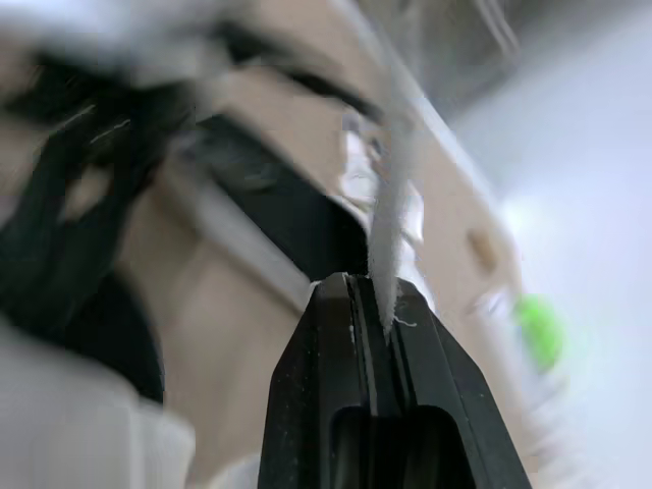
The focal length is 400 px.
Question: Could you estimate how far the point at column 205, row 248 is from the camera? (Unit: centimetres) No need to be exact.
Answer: Approximately 23 centimetres

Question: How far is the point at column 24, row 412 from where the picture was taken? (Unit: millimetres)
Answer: Approximately 143 millimetres

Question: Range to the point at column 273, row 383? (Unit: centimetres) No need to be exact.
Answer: Approximately 6 centimetres

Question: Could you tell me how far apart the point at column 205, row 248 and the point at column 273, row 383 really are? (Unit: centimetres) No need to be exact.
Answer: Approximately 18 centimetres

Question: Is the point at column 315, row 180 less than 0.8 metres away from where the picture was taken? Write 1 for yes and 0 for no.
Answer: 1

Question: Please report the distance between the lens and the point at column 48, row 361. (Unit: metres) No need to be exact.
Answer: Approximately 0.15 metres

